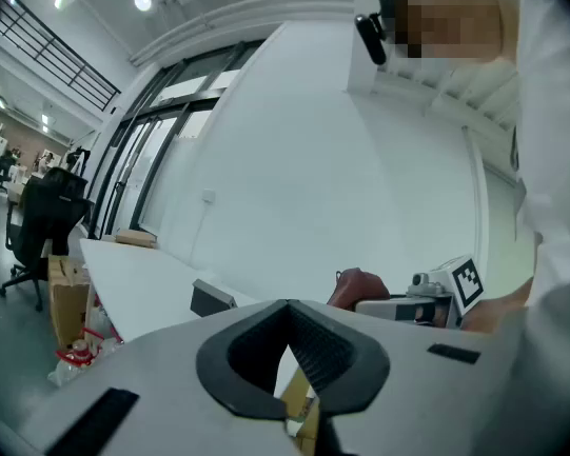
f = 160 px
The spot at [248, 157] or the spot at [334, 270]: which one is farther away from the camera?
the spot at [248, 157]
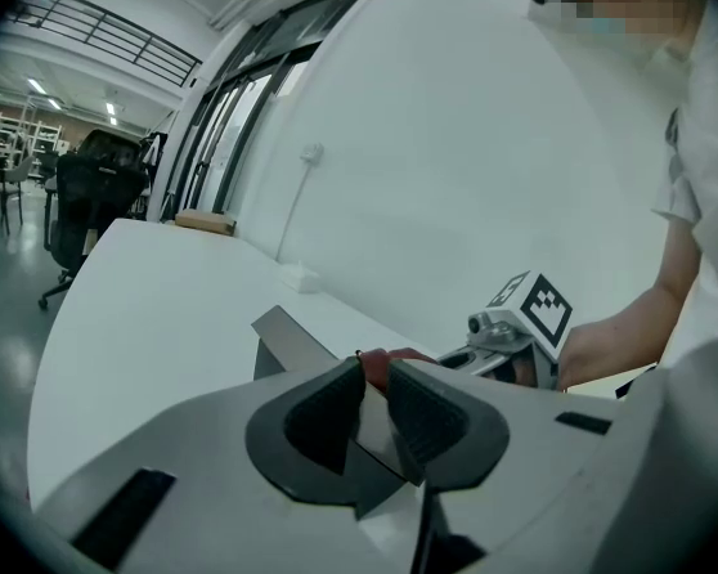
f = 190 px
The spot at [229, 279] or the spot at [385, 194]: which one is farther away from the camera?
the spot at [385, 194]
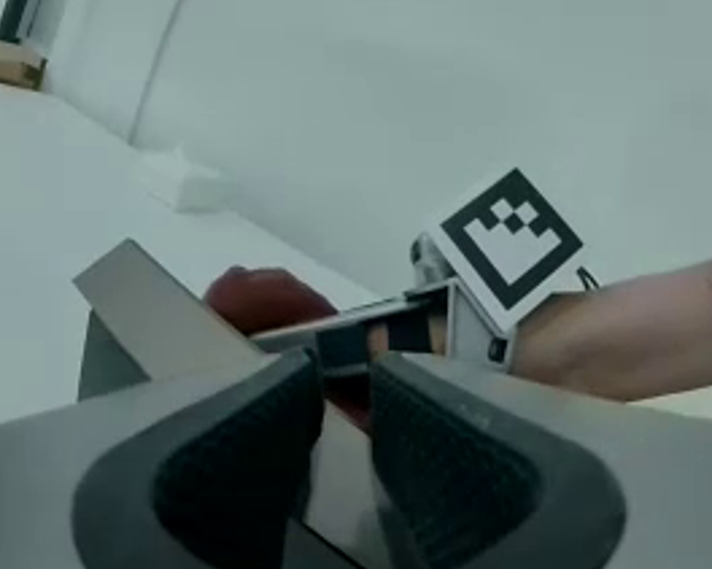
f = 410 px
The spot at [206, 244] or the spot at [451, 176]: which one is farther away from the camera?
the spot at [451, 176]
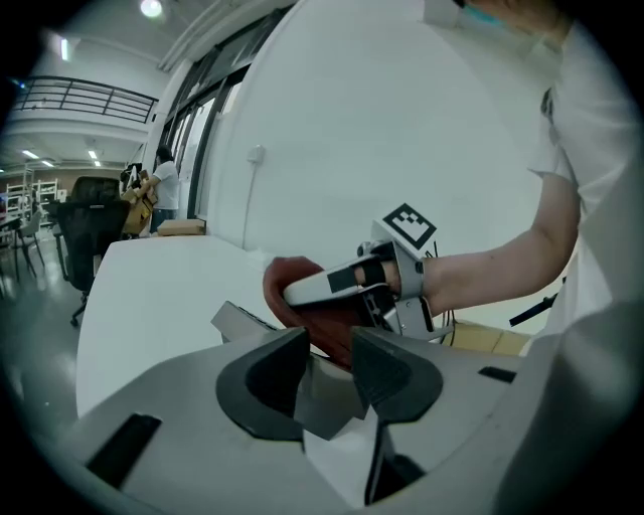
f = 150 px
The spot at [255, 251] or the spot at [301, 224]: which one is farther away from the camera?
the spot at [301, 224]
